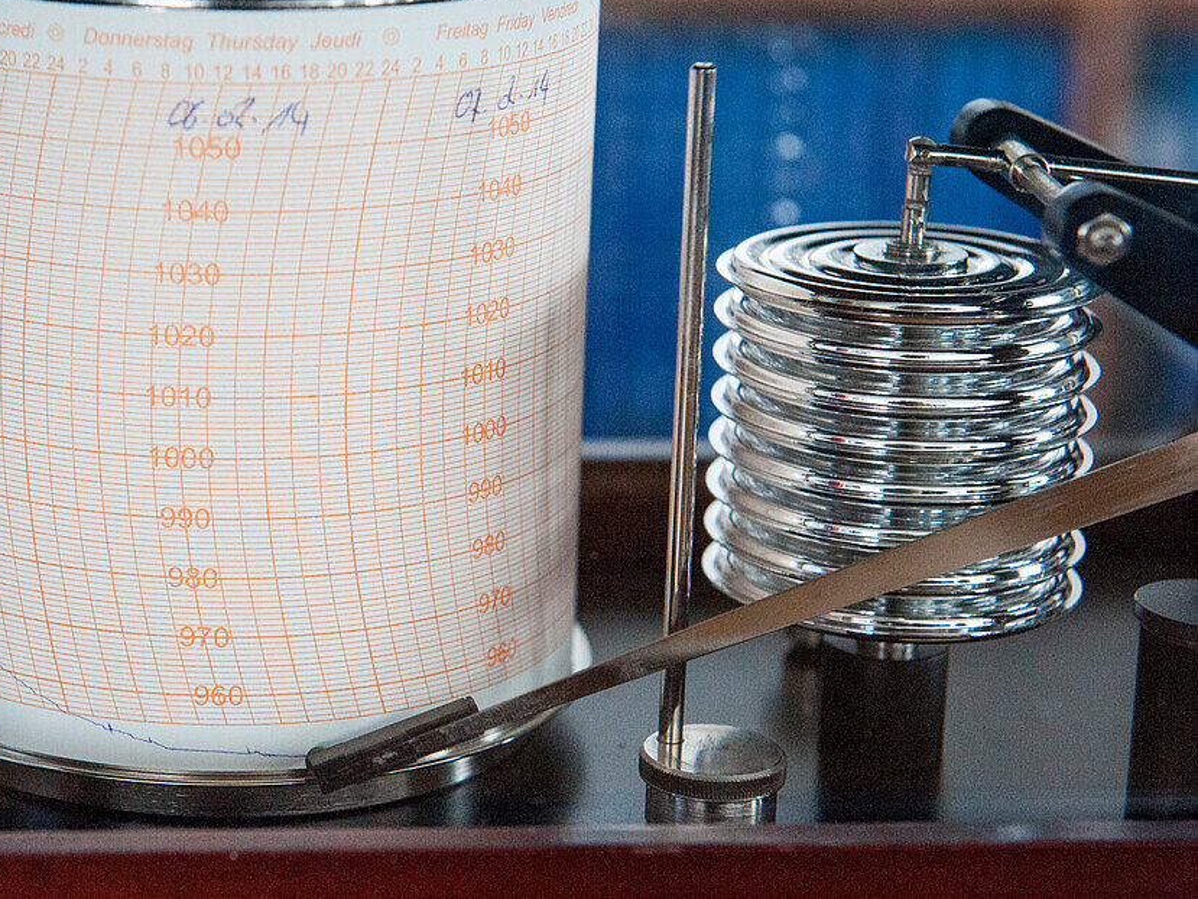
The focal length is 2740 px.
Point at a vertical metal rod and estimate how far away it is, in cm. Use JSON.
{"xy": [687, 388], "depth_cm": 35.0}
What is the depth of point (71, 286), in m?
0.329
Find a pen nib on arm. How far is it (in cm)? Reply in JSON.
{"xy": [382, 746], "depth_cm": 34.5}
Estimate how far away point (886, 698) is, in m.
0.388
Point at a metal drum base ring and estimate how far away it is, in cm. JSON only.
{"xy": [200, 782], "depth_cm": 34.9}
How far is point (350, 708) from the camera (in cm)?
34.9
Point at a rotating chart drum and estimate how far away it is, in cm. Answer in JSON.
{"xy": [221, 328], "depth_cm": 32.8}
